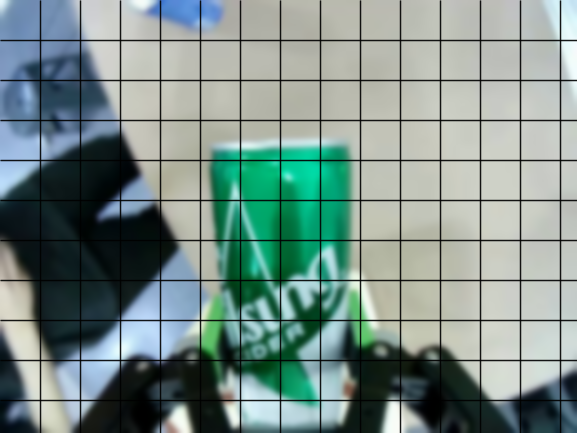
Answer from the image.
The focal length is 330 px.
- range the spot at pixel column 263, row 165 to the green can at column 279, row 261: 30 mm
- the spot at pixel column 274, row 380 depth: 113 mm
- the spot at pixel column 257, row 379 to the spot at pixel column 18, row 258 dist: 555 mm
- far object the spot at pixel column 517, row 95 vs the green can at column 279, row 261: the spot at pixel column 517, row 95
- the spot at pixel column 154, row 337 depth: 1819 mm
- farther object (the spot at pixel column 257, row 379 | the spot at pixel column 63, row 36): the spot at pixel column 63, row 36
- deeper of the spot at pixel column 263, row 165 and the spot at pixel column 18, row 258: the spot at pixel column 18, row 258
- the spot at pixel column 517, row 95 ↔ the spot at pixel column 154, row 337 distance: 2060 mm
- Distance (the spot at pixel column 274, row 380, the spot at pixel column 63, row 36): 1912 mm
